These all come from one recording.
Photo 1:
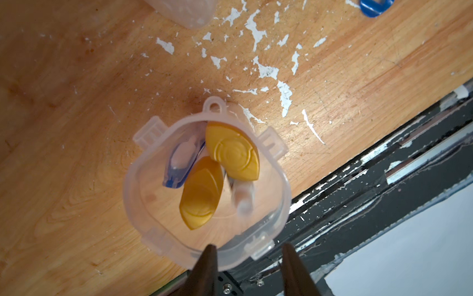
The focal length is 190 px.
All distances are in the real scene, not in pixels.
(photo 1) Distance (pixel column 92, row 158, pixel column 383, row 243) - 42 cm
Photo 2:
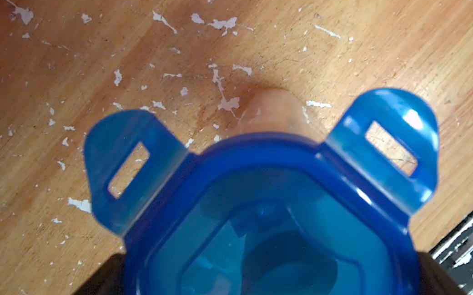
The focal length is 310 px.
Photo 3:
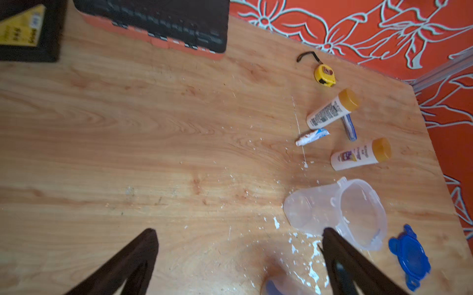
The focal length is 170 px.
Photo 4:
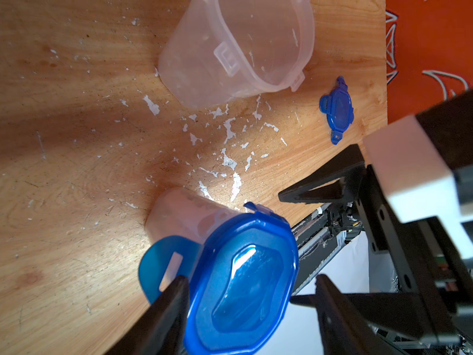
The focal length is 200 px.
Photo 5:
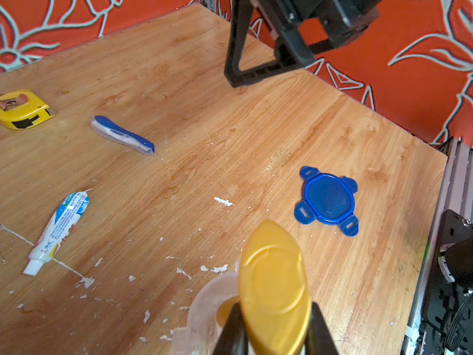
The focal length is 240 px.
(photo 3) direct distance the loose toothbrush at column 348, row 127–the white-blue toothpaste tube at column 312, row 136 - 15 cm
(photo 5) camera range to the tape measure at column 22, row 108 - 47 cm
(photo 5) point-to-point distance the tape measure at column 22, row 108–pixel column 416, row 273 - 71 cm
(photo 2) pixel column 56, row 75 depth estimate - 24 cm
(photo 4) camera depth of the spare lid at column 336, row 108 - 38 cm
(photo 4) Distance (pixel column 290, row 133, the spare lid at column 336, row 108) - 14 cm
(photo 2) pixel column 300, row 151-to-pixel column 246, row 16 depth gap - 14 cm
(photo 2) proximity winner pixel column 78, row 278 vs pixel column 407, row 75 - pixel column 407, row 75
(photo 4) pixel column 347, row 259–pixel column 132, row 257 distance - 50 cm
